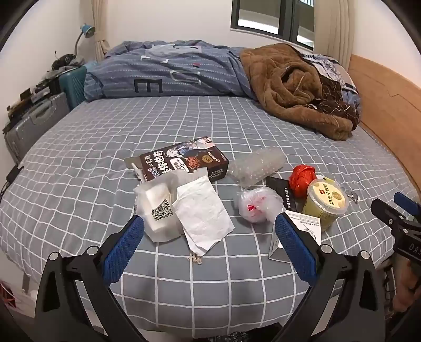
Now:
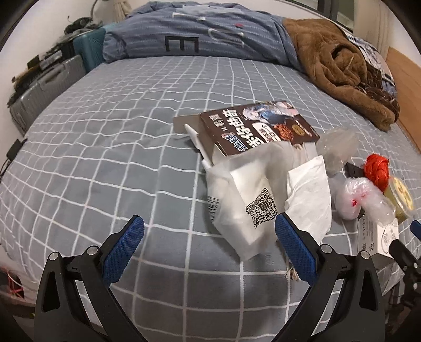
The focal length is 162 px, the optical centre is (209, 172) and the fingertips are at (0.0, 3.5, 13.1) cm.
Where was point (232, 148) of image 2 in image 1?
[152, 177]
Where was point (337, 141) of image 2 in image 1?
[250, 161]
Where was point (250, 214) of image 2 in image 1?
[152, 213]
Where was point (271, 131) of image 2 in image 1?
[182, 163]
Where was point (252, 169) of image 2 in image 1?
[159, 188]
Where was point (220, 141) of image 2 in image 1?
[146, 173]
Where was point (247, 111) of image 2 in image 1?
[170, 150]
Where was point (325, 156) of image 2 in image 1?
[238, 175]
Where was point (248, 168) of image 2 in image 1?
[156, 188]
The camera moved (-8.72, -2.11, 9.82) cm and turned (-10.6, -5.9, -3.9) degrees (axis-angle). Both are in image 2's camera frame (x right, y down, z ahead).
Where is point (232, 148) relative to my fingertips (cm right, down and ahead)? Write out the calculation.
In image 1: (152, 177)
Lens distortion: small
With the camera's turn undone = (152, 177) rotated by (10.6, 5.9, 3.9) degrees = (170, 144)
Parallax in x = 170 − 232 = -62 px
Pixels from centre = 170 − 209 = -39 px
Depth = (focal length × move right − pixels from centre × move ahead) / parallax = (162 × (-8.72) − (-39) × 9.82) / (-62) = (-1412.64 − (-382.98)) / (-62) = -1029.66 / (-62) = 16.6 cm
Right of the camera = (x − centre x) × depth / focal length = (232 − 209) × 16.6 / 162 = 2.4 cm
Down from the camera = (y − centre y) × depth / focal length = (148 − 172) × 16.6 / 162 = -2.5 cm
From the fingertips = (right, down, depth) − fingertips = (2.4, -2.5, 16.6) − (0.0, 3.5, 13.1) = (2.4, -6.0, 3.5) cm
Between the fingers? no
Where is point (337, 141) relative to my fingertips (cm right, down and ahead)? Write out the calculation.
In image 1: (250, 161)
Lens distortion: too large to triangulate
Estimated depth ≈ 19.8 cm
Right of the camera ≈ 20.9 cm
Down from the camera ≈ -5.1 cm
From the fingertips = (right, down, depth) − fingertips = (20.9, -5.1, 19.8) − (0.0, 3.5, 13.1) = (20.9, -8.6, 6.7) cm
Between the fingers? no
